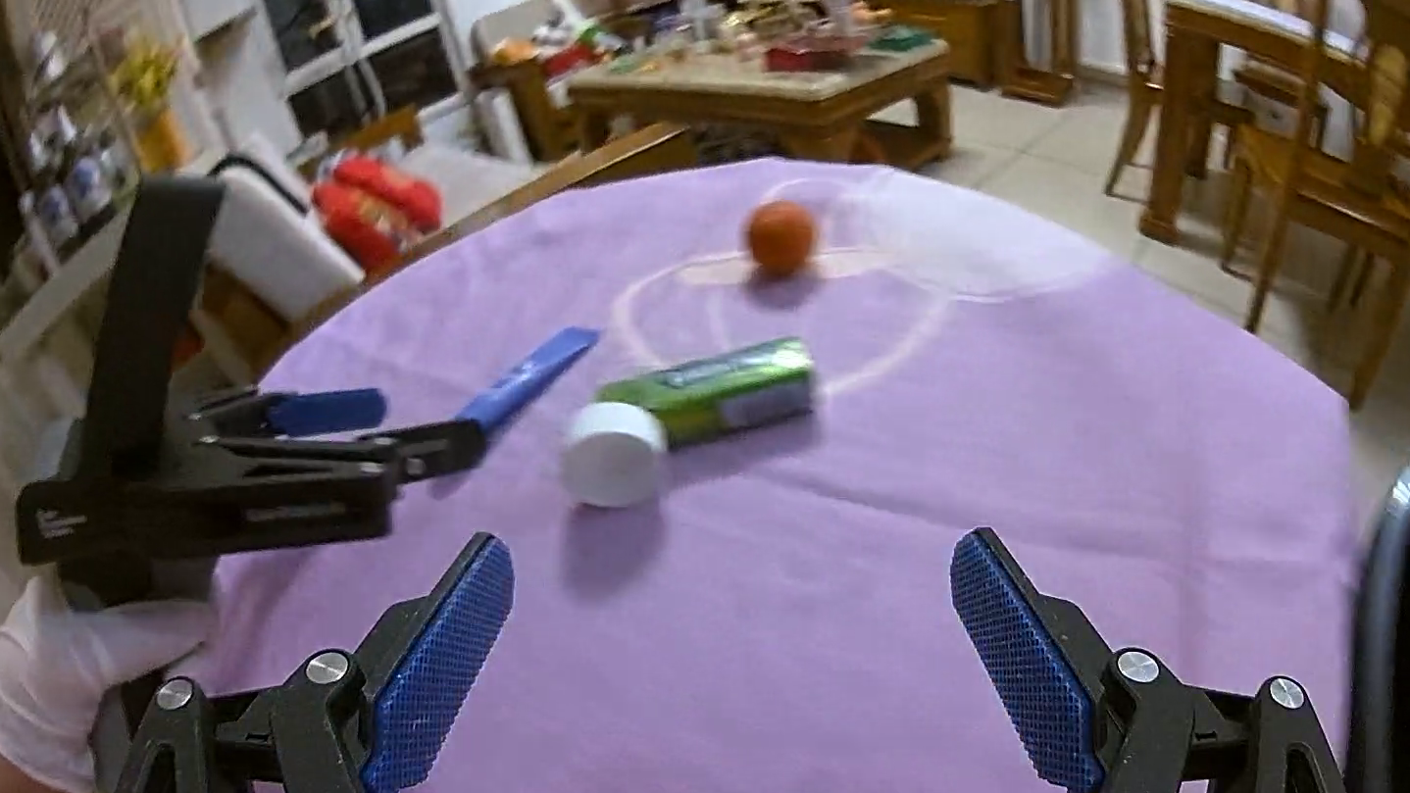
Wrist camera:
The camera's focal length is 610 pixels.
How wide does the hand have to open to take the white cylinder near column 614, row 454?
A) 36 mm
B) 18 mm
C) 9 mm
A) 36 mm

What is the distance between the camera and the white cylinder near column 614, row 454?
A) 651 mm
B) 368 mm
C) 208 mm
C) 208 mm

